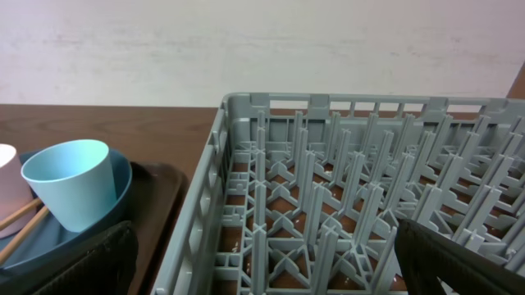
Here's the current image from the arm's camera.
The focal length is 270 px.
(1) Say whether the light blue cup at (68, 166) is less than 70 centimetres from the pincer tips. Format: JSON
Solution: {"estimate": true}
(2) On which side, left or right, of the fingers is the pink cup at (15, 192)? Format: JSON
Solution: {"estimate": "left"}
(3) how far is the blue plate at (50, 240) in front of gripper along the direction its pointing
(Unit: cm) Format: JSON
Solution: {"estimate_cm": 14.3}
